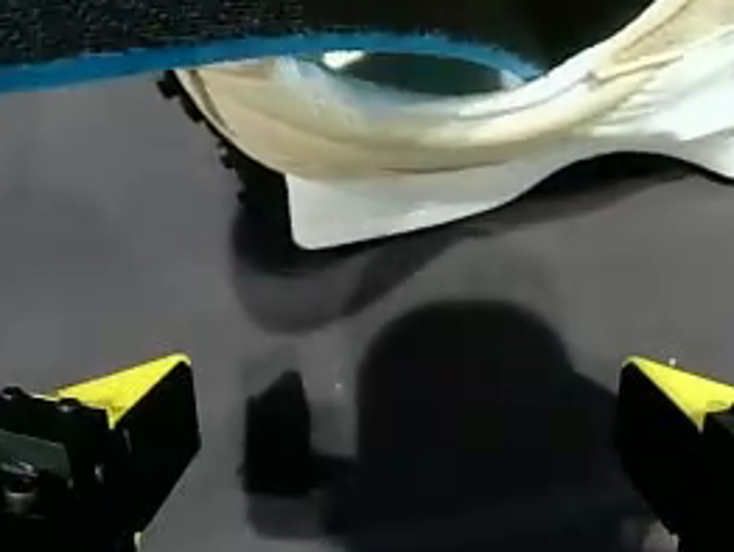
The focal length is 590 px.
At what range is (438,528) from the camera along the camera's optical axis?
0.606 feet

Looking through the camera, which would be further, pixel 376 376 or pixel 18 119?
pixel 18 119

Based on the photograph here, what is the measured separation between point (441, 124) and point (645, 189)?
10.6cm

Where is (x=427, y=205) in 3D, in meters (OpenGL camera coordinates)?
(0.018, 0.021, -0.173)

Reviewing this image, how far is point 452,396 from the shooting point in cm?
18.7

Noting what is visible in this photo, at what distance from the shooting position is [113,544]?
0.254 ft

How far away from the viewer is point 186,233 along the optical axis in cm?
20.6

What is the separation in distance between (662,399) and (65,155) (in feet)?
0.74

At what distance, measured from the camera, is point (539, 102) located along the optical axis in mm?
106

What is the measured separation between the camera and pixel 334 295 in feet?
0.64

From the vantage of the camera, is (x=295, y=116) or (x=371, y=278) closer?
(x=295, y=116)

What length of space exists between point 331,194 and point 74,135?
0.13 m

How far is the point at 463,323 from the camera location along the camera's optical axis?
0.19 metres

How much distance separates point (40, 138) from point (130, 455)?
0.620 feet

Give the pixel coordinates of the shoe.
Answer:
(707, 68)

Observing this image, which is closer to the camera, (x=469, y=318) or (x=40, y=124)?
(x=469, y=318)

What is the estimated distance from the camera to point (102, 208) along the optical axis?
0.21 metres

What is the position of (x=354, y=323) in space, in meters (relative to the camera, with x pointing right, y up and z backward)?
(-0.004, -0.016, -0.194)
